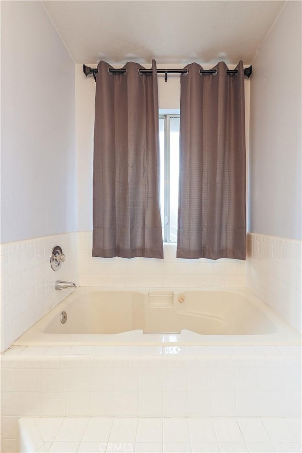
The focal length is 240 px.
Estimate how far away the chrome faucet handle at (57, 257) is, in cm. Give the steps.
Edge pixels: (60, 247), (53, 270)
True size ~ 17.0 cm
Size in pixels = sqrt((60 - 53)**2 + (270 - 247)**2) = 24 px
Depth = focal length * true size / size in pixels = 240 * 17.0 / 24 = 170.0 cm
